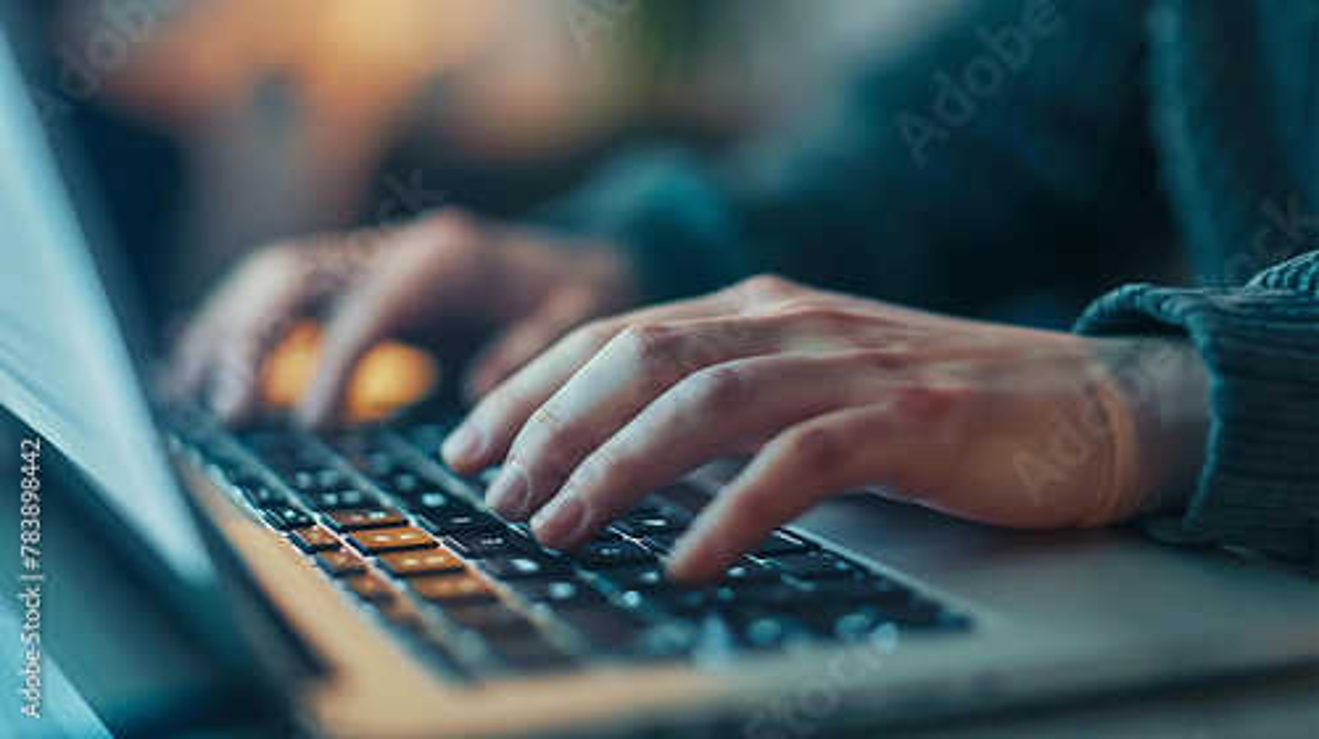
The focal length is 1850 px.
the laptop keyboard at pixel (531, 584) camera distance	0.440 metres.
